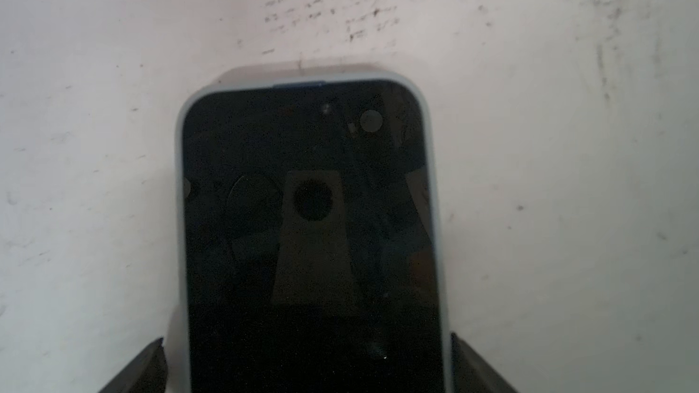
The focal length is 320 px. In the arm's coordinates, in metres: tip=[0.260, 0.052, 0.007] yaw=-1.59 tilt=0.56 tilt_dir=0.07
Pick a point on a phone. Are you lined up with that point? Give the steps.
Phone: pixel (315, 377)
Going straight down, the gripper lands at: (306, 358)
Gap right in the picture ≈ 0.002 m
Gap up in the picture ≈ -0.004 m
Picture right, in the arm's axes = (cos(yaw), sin(yaw)) = (cos(-1.59), sin(-1.59)) = (-0.019, -1.000)
Picture up, in the arm's axes = (-sin(yaw), cos(yaw)) = (1.000, -0.019)
Move = gap right × picture right + gap up × picture up = 0.002 × (-0.019, -1.000) + (-0.004) × (1.000, -0.019) = (-0.004, -0.002) m
New position = tip + move = (0.260, 0.052) + (-0.004, -0.002) = (0.256, 0.050) m
Length of the move = √((-0.004)² + (-0.002)²) = 0.004 m
Lined up (within 0.02 m)? 0.004 < 0.02, so yes
